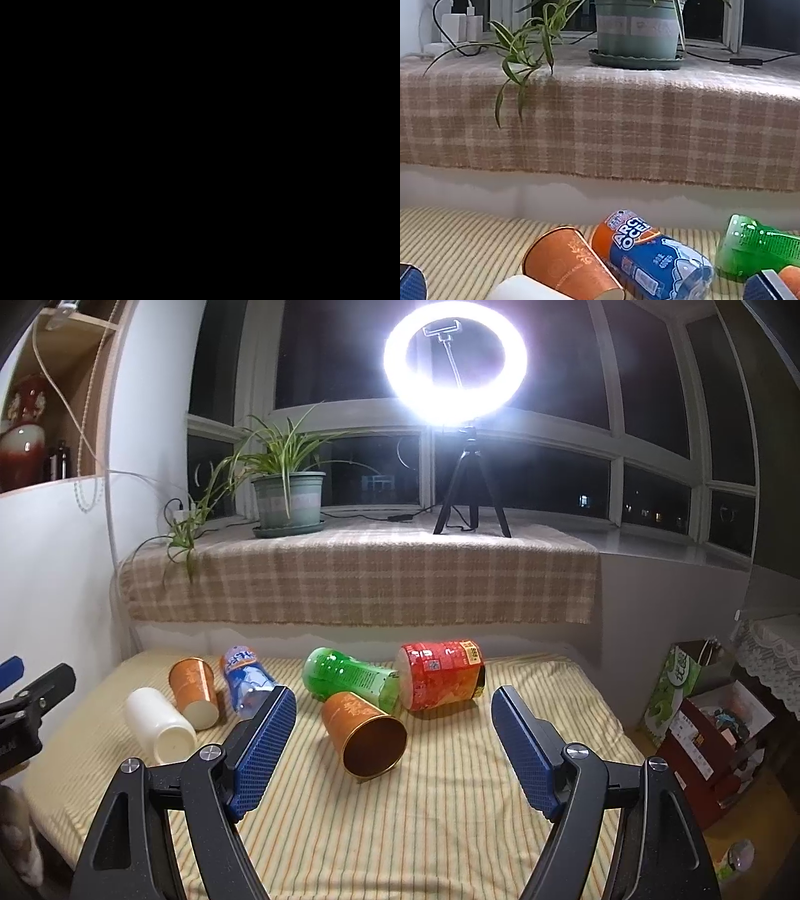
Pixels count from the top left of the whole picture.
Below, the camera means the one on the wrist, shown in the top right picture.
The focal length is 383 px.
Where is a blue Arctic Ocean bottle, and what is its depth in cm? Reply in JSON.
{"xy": [658, 263], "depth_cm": 33.8}
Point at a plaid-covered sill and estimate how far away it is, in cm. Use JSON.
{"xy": [674, 136], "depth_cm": 46.9}
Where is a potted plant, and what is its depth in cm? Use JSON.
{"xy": [636, 18], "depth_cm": 51.4}
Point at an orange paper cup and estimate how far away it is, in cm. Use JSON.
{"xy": [571, 270], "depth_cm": 32.8}
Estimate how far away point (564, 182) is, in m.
0.514
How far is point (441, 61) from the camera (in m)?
0.583
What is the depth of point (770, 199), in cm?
48.2
